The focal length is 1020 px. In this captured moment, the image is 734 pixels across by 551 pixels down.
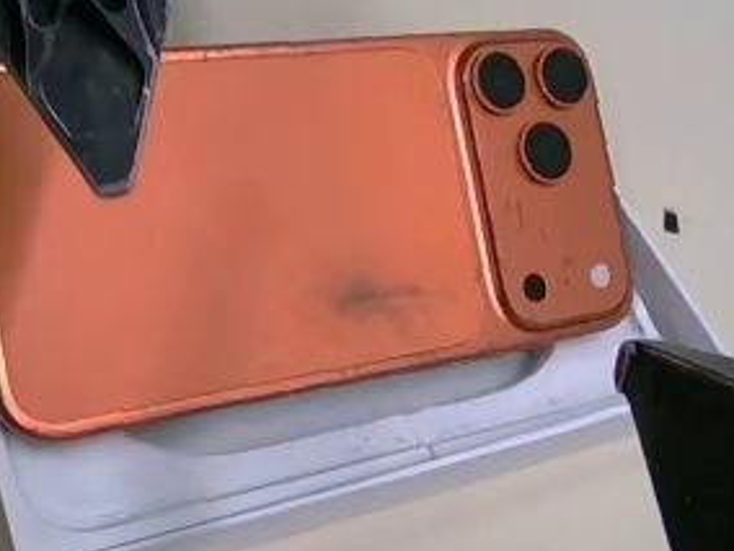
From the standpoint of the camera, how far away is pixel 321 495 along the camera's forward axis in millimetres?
212

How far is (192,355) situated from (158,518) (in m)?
0.034

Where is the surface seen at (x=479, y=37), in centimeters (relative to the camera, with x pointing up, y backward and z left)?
(5.4, -24.0, -2.5)

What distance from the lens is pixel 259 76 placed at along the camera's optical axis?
0.206 m

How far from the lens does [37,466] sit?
18.7cm

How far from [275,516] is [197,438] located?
2.2 cm

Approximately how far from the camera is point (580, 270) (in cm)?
23.8

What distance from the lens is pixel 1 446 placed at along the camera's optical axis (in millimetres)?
183

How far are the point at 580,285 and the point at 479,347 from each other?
0.031 metres

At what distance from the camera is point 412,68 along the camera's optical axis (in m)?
0.227

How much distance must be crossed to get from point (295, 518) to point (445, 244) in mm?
66

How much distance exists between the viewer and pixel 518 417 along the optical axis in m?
0.243

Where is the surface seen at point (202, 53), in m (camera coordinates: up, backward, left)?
(0.044, -0.201, 0.033)

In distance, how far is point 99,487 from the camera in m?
0.191

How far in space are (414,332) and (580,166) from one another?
62 millimetres

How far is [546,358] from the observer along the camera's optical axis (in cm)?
25.2

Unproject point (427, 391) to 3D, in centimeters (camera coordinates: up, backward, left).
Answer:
(-2.6, -23.5, -1.3)

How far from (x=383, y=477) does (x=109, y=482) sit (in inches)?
2.35
